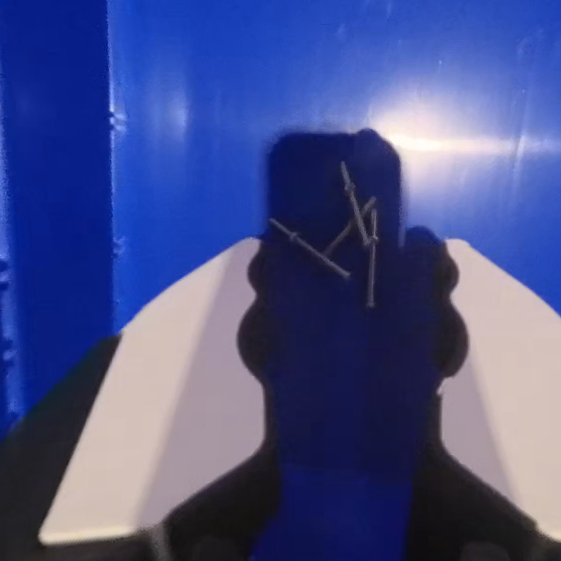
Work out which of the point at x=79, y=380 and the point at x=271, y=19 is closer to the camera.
the point at x=79, y=380

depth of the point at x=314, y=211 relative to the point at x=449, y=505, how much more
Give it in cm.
~11.5 centimeters

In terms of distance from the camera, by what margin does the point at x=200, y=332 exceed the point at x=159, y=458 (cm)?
~2.3 centimeters

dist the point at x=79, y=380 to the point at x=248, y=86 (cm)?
~12.6 centimeters

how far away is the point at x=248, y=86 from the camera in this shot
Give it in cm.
~17.9 centimeters

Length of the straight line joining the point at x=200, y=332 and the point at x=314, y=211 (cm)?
~9.8 centimeters

